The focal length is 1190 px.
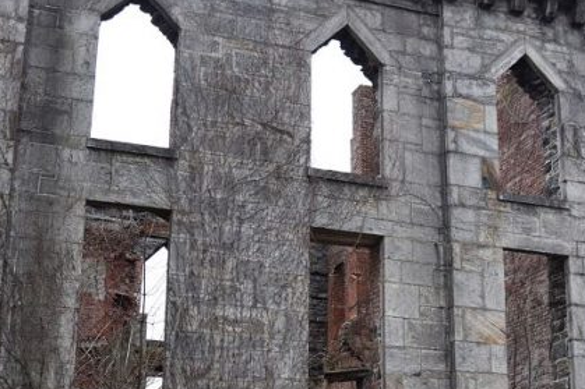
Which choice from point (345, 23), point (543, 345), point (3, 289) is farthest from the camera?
point (543, 345)

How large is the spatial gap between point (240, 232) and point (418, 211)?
2783 mm

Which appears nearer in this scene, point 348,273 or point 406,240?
point 406,240

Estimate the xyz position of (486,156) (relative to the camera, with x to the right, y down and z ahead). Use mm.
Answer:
(2939, -569, 17908)

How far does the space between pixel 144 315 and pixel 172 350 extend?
729 mm

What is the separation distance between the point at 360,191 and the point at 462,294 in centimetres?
210

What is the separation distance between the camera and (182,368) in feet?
50.8

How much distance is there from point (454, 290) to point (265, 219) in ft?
9.58

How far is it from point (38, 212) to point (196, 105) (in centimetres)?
276

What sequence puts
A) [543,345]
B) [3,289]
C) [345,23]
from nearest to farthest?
[3,289], [345,23], [543,345]

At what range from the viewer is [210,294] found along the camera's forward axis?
1589 cm

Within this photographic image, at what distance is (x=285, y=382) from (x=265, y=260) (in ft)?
5.61

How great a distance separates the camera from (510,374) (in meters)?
23.6

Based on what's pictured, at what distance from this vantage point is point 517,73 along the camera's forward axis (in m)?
19.3

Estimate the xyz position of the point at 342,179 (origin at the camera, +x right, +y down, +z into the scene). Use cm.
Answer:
(73, -22, 1718)

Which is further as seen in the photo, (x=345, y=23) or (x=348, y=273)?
(x=348, y=273)

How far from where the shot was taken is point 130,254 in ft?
67.5

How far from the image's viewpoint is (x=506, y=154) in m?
23.3

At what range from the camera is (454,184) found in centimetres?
1756

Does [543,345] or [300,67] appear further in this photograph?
[543,345]

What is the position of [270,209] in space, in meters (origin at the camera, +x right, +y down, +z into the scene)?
(-0.31, 0.22, 16.59)

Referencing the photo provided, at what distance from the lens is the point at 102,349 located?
62.9 ft

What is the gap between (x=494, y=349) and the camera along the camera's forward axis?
16922 mm
